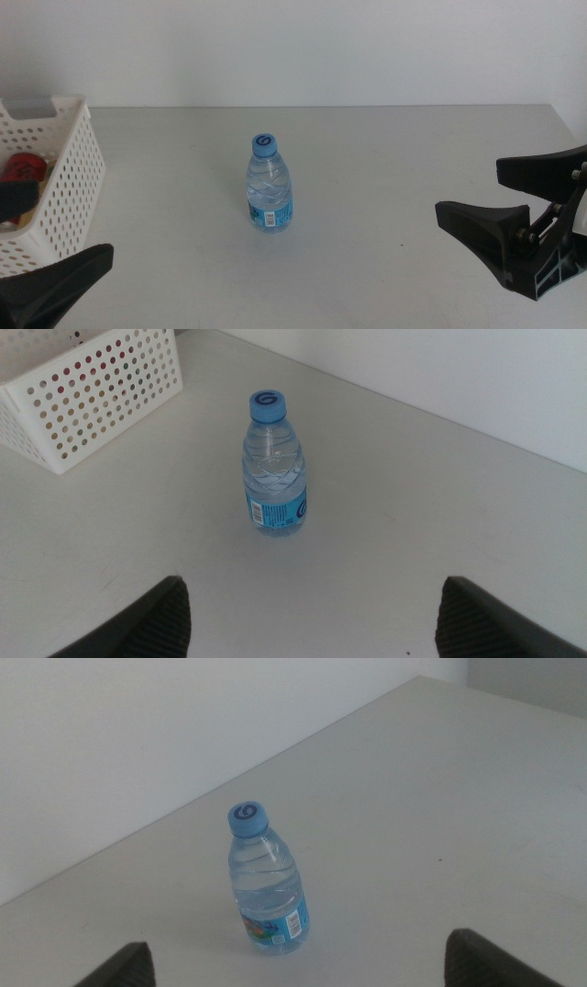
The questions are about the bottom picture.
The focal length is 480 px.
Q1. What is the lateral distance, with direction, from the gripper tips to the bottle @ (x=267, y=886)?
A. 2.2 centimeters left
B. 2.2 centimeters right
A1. A

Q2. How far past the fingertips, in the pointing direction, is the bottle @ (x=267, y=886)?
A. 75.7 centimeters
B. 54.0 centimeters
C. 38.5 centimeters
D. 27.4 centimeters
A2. D

